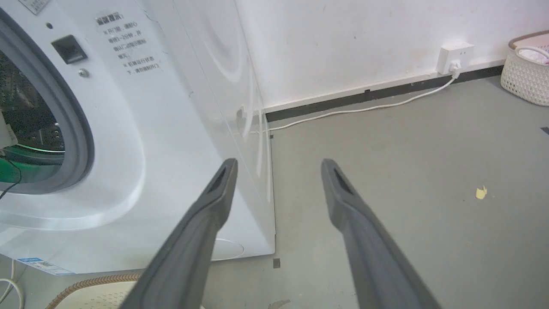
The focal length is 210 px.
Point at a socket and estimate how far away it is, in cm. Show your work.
Location: (454, 52)
Opposite edges: (438, 58), (472, 58)
Size in pixels = 472 − 438 = 34 px
Real size ≈ 11.5 cm
Depth = focal length × real size ÷ size in pixels = 210 × 11.5 ÷ 34 = 71.0 cm
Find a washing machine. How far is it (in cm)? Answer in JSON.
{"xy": [132, 105], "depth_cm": 20.0}
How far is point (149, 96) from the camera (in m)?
0.194
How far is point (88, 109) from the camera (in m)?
0.224
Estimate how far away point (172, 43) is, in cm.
17.4
